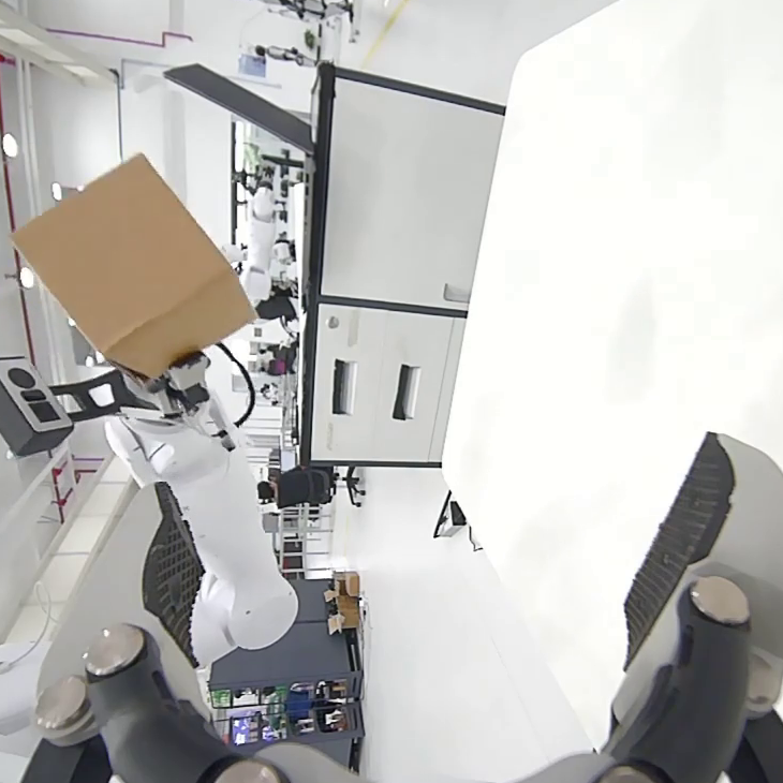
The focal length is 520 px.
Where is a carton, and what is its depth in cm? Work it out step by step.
Position in the image: (130, 265)
Endpoints: (75, 319), (200, 226)
Size in the image = √((200 − 75)² + (319 − 226)²) = 156 px
Actual size ≈ 7.8 cm
Distance = focal length × actual size ÷ size in the image = 520 × 7.8 ÷ 156 = 26.0 cm
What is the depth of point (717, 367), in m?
0.330
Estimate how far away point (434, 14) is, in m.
3.145
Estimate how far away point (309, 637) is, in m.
4.819
